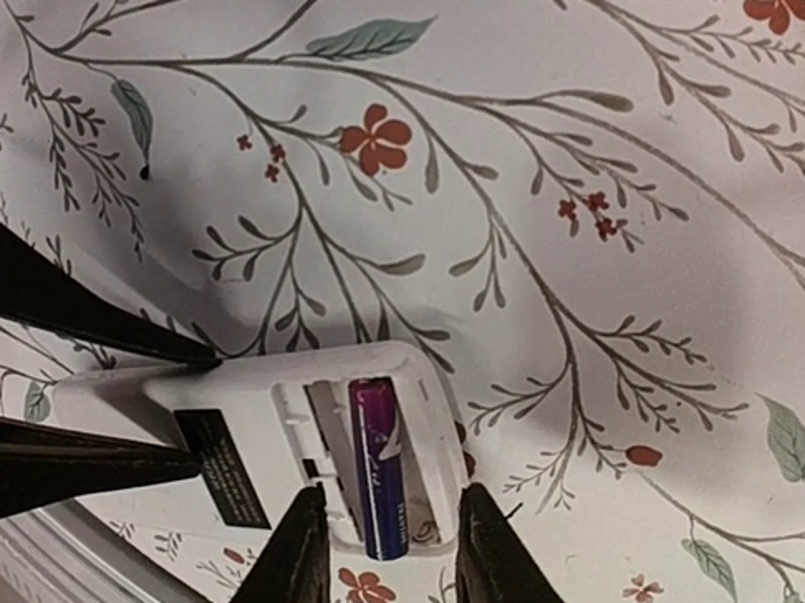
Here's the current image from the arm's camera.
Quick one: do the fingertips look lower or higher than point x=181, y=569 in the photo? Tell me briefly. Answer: The fingertips are higher in the photo.
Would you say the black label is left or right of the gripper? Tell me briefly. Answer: Looks like left.
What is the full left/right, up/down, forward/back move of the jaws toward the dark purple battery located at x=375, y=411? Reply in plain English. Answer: Approximately 0.3 centimetres to the left, 0.3 centimetres up and 2.3 centimetres forward.
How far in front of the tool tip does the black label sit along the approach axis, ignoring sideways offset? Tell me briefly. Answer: 3.3 centimetres ahead.
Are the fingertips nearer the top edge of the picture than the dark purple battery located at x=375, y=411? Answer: No.
